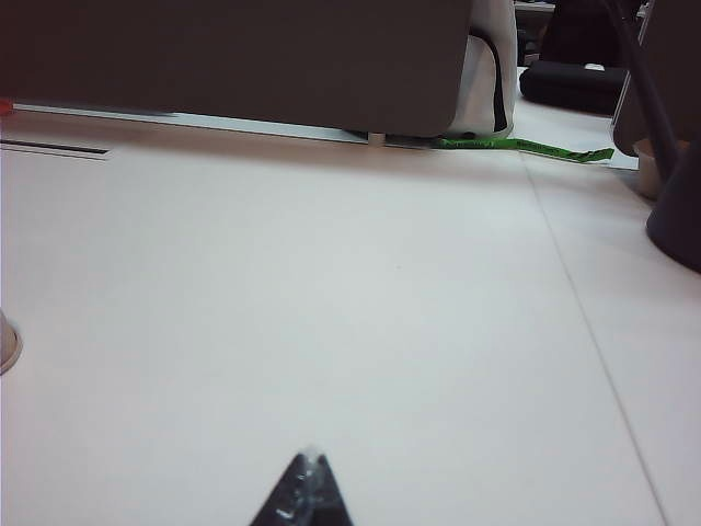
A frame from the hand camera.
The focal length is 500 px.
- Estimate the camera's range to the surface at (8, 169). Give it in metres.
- Looks like 0.551 m.
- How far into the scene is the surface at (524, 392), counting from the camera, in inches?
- 12.0 in, roughly.
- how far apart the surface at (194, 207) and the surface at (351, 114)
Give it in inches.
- The distance is about 10.3 in.
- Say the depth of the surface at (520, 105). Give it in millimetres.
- About 911 mm.
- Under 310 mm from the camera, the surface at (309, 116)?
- No
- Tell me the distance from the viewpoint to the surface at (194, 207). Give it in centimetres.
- Maybe 49.6 cm.
